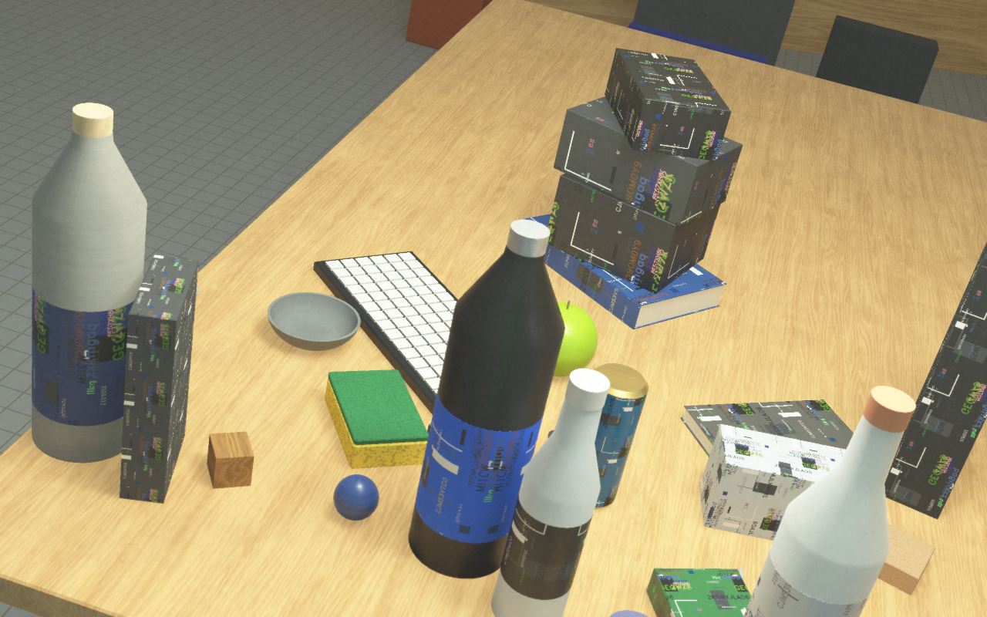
Which has the larger distance to the camera, the box @ (759,479) or pixel (793,510)?
A: pixel (793,510) B: the box @ (759,479)
B: the box @ (759,479)
What's the distance to the bottle @ (554,508) from the camera position?
A: 92.3 cm B: 48.4 cm C: 25.4 cm
A: 92.3 cm
Quick sanity check: pixel (653,597) more than 200 cm out from the camera?
A: No B: Yes
A: No
Give me the range from the camera to pixel (547,434).
A: 361.7 cm B: 123.3 cm C: 72.0 cm D: 211.2 cm
B: 123.3 cm
Which is nearest the camera out of pixel (476,142) and pixel (61,419)?
A: pixel (476,142) B: pixel (61,419)
B: pixel (61,419)
What's the distance from my viewpoint to pixel (254,305)?
A: 69.9 cm B: 490.2 cm C: 256.2 cm D: 133.9 cm
D: 133.9 cm
Work out how far pixel (658,120) is from the camera's viewpoint.
A: 228.5 cm B: 137.0 cm
B: 137.0 cm
